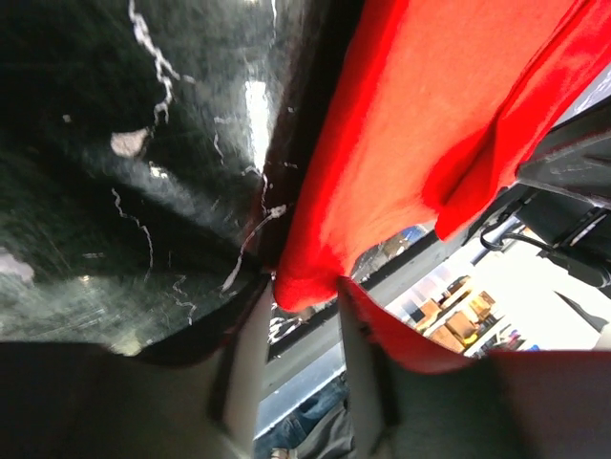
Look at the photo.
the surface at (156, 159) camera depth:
73 millimetres
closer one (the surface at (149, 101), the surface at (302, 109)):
The surface at (149, 101)
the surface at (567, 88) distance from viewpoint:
169 millimetres
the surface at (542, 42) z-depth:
133 millimetres
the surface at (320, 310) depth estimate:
272 millimetres
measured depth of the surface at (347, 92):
82 millimetres
